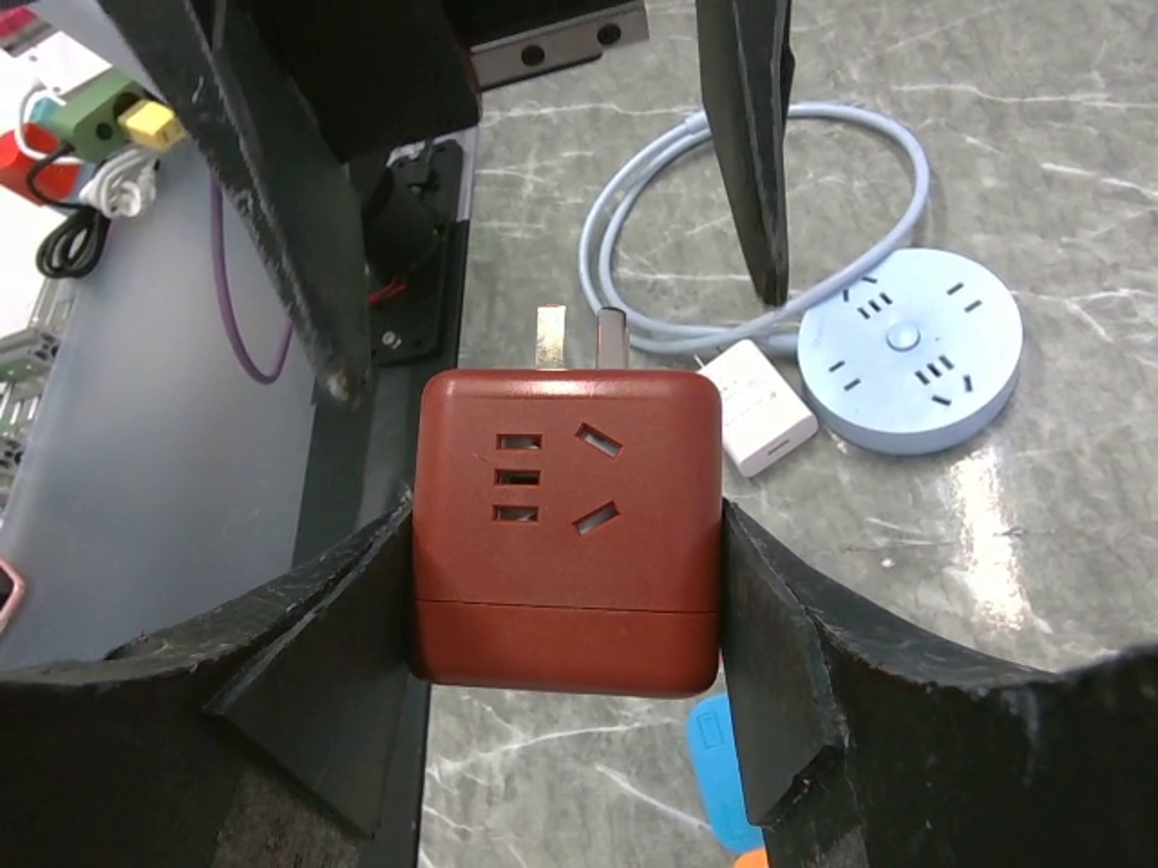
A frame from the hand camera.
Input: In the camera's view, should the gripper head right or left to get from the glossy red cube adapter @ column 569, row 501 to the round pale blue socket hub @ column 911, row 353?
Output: right
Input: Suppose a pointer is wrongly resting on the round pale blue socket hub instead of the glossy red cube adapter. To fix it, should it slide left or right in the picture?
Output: left
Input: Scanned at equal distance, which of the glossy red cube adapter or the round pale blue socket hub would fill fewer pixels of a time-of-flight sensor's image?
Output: the glossy red cube adapter
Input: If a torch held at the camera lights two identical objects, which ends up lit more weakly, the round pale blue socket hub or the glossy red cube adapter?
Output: the round pale blue socket hub
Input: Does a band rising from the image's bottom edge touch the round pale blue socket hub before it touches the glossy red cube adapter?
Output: no
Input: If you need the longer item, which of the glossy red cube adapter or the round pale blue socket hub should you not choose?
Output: the glossy red cube adapter
